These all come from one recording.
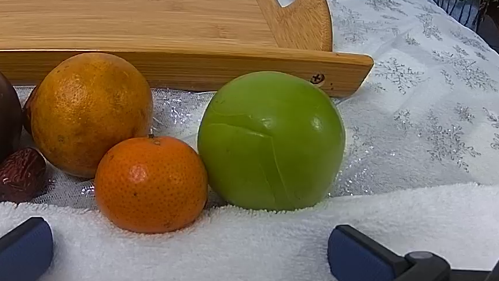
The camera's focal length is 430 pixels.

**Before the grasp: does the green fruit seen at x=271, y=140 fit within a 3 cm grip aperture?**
no

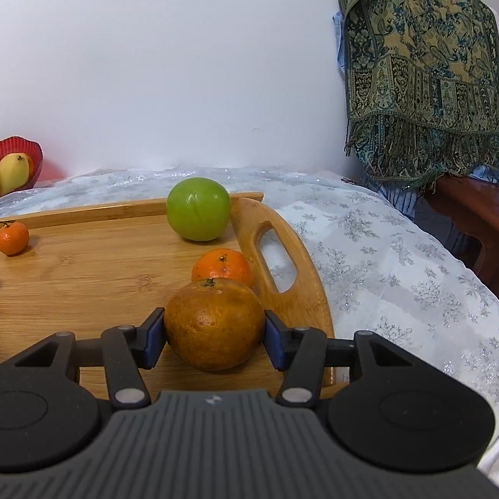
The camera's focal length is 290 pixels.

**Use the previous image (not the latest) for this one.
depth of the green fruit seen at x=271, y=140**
It's roughly 15 cm from the lens.

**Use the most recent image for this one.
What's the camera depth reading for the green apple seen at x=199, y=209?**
The green apple seen at x=199, y=209 sits about 24 cm away.

